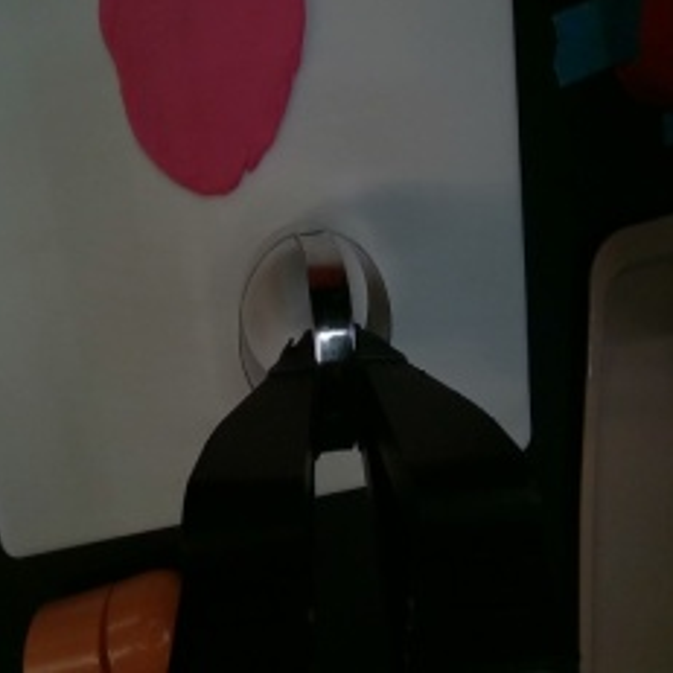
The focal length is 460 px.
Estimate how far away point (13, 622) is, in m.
0.26
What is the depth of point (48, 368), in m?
0.23
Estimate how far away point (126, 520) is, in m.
0.24
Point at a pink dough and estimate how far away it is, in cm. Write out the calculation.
Position in the image: (205, 59)
Edge pixels: (115, 61), (298, 61)
Size in the image = 298 - 115 = 183 px
Physical size ≈ 8.3 cm
Distance = focal length × physical size / size in the image = 460 × 8.3 / 183 = 20.9 cm
